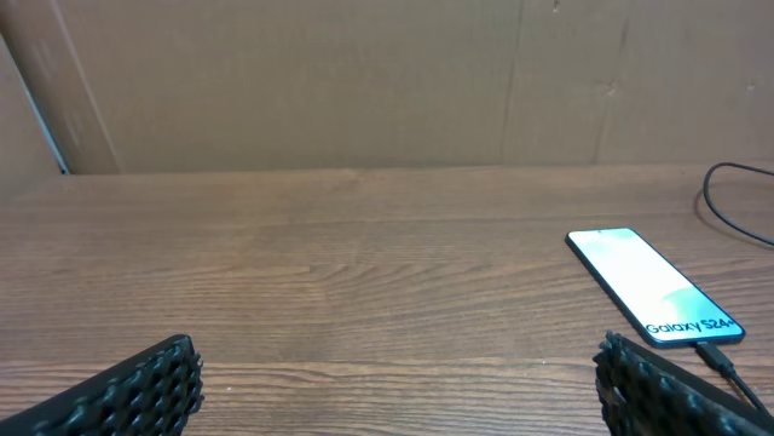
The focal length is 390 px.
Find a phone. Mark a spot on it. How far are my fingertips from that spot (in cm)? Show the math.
Where the fingertips would meet: pixel (384, 358), depth ≈ 9.5 cm
Phone: pixel (673, 314), depth ≈ 32.0 cm
Forward = object depth − fingertip depth = 32.0 − 9.5 = 22.5 cm
Right of the fingertips ≈ 23.5 cm
Down from the fingertips ≈ 4.5 cm
Straight-line distance = √(forward² + right² + down²) = √(22.5² + 23.5² + 4.5²) = 32.8 cm
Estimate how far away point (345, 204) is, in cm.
51.6
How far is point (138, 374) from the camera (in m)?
0.073
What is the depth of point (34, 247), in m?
0.451
